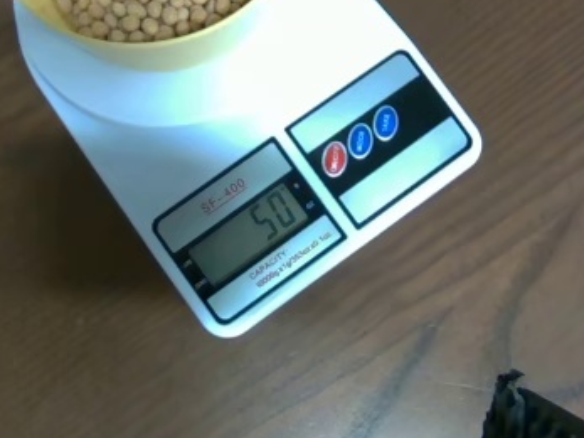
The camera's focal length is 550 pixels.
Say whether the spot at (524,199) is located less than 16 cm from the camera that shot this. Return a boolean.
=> False
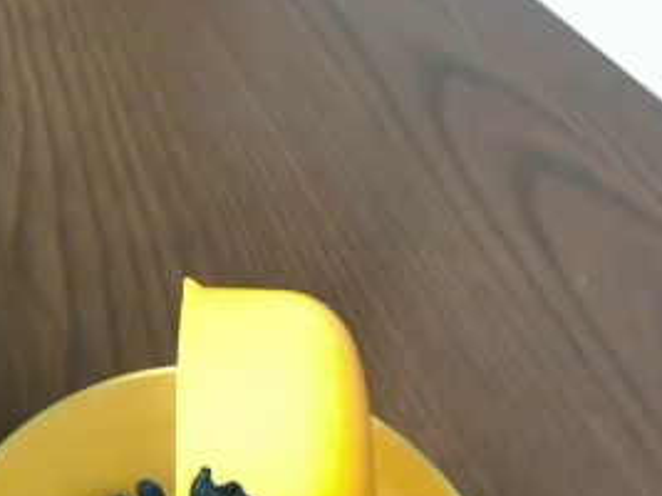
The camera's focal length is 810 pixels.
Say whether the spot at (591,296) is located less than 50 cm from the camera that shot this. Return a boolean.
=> True
